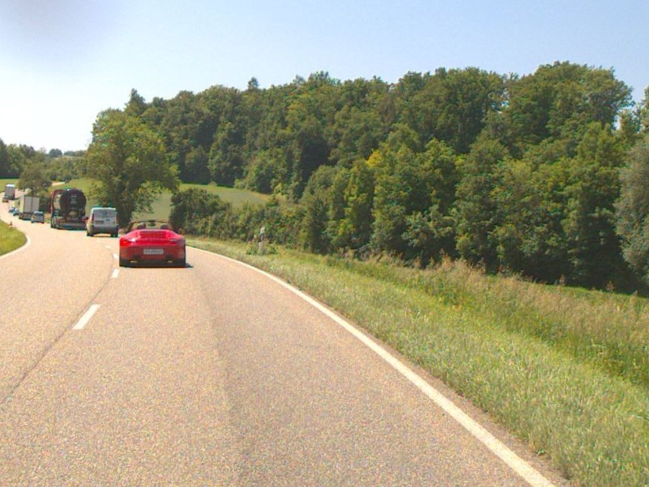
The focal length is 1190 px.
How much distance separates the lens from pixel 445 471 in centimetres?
713

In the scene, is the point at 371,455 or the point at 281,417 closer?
the point at 371,455

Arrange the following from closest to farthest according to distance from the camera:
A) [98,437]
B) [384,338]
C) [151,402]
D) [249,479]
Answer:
[249,479], [98,437], [151,402], [384,338]

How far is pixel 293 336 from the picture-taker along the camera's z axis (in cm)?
1480

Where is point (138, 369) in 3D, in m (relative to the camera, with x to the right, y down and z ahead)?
(-1.81, 1.17, 11.46)

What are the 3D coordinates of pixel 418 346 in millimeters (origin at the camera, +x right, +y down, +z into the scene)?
(994, 1045, 12812)

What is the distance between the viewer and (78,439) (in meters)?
7.94

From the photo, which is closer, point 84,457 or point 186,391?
point 84,457

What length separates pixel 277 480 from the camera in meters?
6.74

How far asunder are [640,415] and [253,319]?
8.93 meters

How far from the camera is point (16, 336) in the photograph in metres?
14.3

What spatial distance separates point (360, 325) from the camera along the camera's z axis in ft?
53.8

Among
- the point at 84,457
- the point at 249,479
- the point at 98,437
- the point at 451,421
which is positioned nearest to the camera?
the point at 249,479

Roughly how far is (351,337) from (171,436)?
6.80 m

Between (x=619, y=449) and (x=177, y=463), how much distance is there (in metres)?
2.64

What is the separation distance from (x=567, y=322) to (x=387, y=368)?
793 cm

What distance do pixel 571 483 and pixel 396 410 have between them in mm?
2476

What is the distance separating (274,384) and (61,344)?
12.7 feet

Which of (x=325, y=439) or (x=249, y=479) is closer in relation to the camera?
(x=249, y=479)

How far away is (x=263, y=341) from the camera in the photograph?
549 inches

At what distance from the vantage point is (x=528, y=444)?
805 centimetres

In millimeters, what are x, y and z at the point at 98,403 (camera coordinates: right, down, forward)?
(-1812, 1221, 9441)

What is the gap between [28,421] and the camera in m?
8.57
